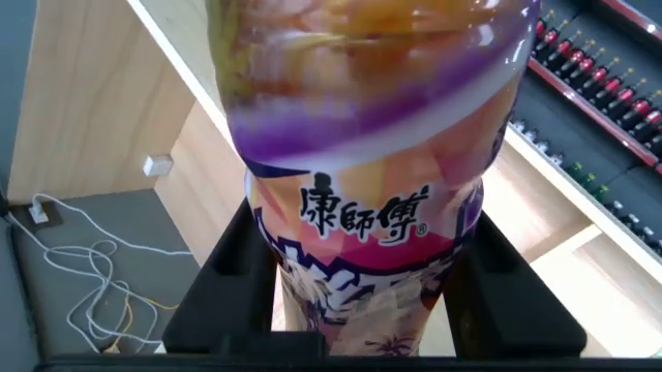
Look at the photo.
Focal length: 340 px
viewer distance to the spot at column 59, row 322:
100.1 cm.
depth of the spot at column 113, row 165:
125.0 cm.
range the spot at column 113, row 165 to the spot at column 636, row 340:
153.8 cm.
d_depth(the spot at column 200, row 195, the spot at column 66, row 307):
26.1 cm.
camera depth of the spot at column 103, row 295:
110.6 cm.
the spot at column 636, row 340 depth (from camera):
60.8 cm.
